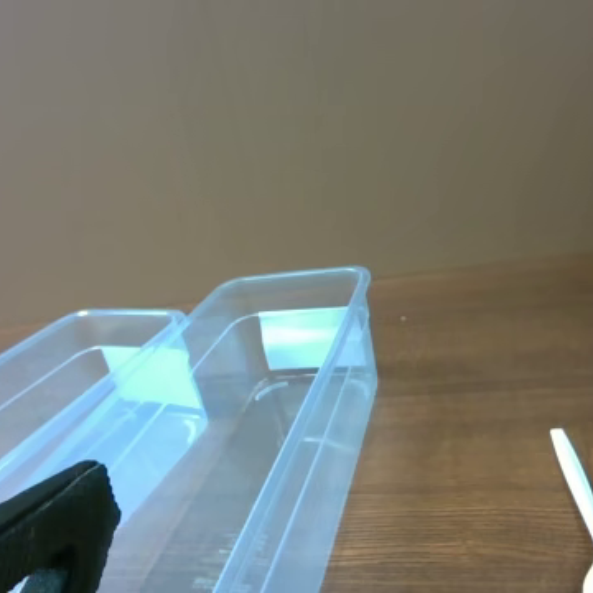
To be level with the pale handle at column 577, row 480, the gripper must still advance 6.8 inches.
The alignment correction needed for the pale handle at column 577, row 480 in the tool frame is 4.8 inches right and 6.4 inches down.
